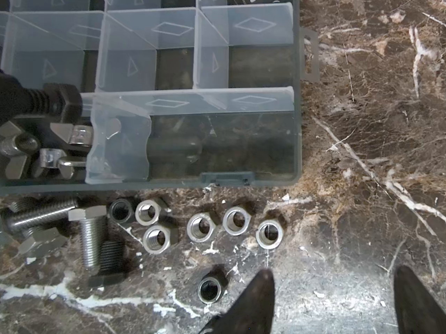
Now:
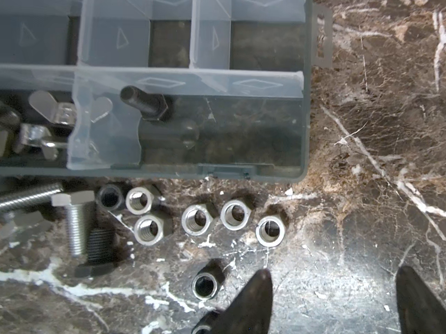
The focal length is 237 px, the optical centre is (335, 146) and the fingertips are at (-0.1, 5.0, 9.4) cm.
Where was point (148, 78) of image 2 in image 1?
[156, 100]
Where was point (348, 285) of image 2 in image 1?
[345, 283]
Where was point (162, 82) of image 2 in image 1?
[169, 102]
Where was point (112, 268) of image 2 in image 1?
[122, 279]
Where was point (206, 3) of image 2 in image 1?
[206, 32]
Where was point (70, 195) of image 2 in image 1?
[85, 210]
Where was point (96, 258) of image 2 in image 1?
[107, 269]
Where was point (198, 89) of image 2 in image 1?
[200, 107]
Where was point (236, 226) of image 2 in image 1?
[237, 231]
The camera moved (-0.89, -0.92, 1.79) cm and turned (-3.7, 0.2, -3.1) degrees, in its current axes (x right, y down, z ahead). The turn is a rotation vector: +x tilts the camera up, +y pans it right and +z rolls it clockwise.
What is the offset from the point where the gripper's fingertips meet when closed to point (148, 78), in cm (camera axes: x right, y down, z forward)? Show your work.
Match in image 1: (156, 100)
Lens distortion: small
With the camera's turn undone = (156, 100) rotated by (3.7, -0.2, 3.1) degrees = (155, 74)
Shift in x = 155 − 148 = 7 px, too small to triangulate
Depth by eye ≈ 16.6 cm
Right of the camera ≈ -13.2 cm
Down from the camera ≈ -4.5 cm
Offset = (right, down, depth) − fingertips = (-13.2, -4.5, 16.6) − (-0.1, 5.0, 9.4) = (-13.1, -9.5, 7.2) cm
Is that point where the fingertips would close? no
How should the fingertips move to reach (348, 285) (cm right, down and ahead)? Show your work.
Match in image 1: (345, 283)
Lens distortion: small
With the camera's turn undone = (345, 283) rotated by (3.7, -0.2, 3.1) degrees = (337, 264)
Shift in y = 264 − 285 = -21 px
Pixels from centre = 264 − 146 = 118 px
Depth = (focal length × move down − pixels from centre × move ahead) ÷ shift = (237 × (-0.92) − 118 × 1.79) ÷ (-21) = (-218.04 − 211.22) ÷ (-21) = -429.26 ÷ (-21) = 20.4 cm
Right of the camera ≈ 1.1 cm
Down from the camera ≈ 11.2 cm
Offset = (right, down, depth) − fingertips = (1.1, 11.2, 20.4) − (-0.1, 5.0, 9.4) = (1.2, 6.2, 11.0) cm
Is that point where the fingertips would close? no
